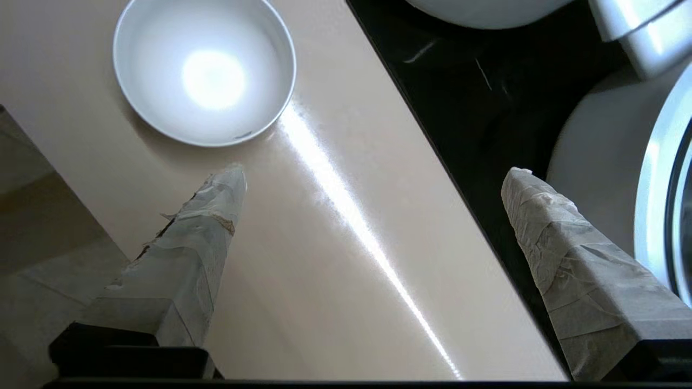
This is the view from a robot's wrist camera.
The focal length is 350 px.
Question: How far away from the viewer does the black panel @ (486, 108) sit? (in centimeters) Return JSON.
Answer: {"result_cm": 36.1}

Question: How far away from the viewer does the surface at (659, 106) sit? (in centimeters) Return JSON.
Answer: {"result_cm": 27.7}

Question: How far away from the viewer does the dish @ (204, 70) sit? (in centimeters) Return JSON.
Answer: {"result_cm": 28.3}

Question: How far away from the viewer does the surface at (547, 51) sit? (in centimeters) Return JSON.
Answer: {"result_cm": 37.5}

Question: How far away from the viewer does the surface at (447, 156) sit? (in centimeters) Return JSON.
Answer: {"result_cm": 35.2}

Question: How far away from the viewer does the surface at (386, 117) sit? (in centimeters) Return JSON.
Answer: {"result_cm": 33.4}

